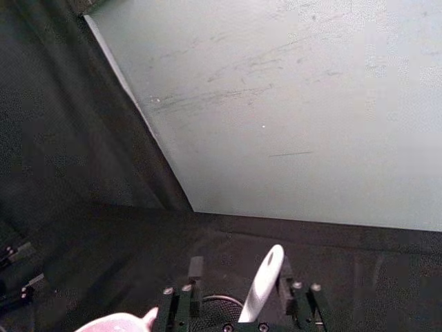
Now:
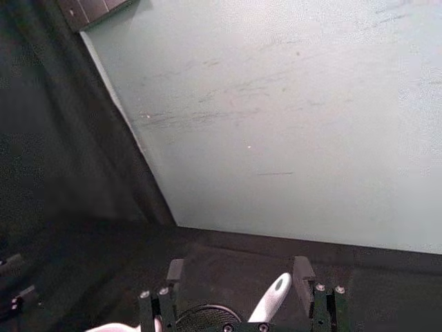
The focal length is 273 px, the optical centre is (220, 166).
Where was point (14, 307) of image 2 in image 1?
[23, 296]
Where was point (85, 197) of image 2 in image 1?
[100, 185]
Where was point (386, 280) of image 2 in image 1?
[420, 265]
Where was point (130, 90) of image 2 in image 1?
[138, 74]
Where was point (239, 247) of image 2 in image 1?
[253, 232]
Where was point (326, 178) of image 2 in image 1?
[348, 156]
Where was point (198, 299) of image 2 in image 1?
[209, 287]
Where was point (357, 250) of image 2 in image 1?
[385, 232]
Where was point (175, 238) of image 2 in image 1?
[186, 223]
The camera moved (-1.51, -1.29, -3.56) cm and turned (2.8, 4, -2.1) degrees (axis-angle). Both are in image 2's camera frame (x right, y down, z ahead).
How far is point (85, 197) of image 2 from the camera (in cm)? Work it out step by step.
Same point in image 1: (100, 185)
Lens distortion: small
With the camera's turn undone = (100, 185) rotated by (-2.8, -4, 2.1) degrees = (75, 194)
Parallax in x = 75 − 85 = -10 px
Pixels from centre = 75 − 220 = -145 px
Depth = (focal length × move right − pixels from centre × move ahead) ÷ parallax = (273 × (-1.51) − (-145) × (-3.56)) ÷ (-10) = (-412.23 − 516.2) ÷ (-10) = -928.43 ÷ (-10) = 92.8 cm
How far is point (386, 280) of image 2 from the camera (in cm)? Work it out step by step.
Same point in image 1: (420, 265)
Lens distortion: small
With the camera's turn undone = (420, 265) rotated by (-2.8, -4, 2.1) degrees = (392, 282)
Parallax in x = 392 − 386 = 6 px, too small to triangulate
Depth by eye ≈ 34.1 cm
